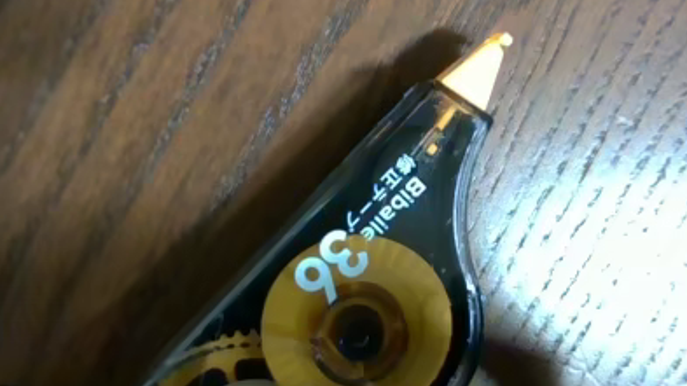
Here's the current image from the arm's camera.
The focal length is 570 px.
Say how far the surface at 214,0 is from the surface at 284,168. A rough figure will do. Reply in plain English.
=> About 3 cm, straight-line.
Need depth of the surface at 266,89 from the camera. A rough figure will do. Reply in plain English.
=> About 9 cm from the camera.
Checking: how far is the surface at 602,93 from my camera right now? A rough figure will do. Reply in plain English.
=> That's 10 cm.
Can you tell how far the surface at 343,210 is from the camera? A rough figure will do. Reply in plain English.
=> Its depth is about 8 cm.
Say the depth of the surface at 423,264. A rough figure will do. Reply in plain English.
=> The camera is 8 cm from the surface at 423,264.
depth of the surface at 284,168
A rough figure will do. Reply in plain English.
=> I'd estimate 9 cm.
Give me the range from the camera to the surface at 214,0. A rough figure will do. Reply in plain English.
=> It's 9 cm away.
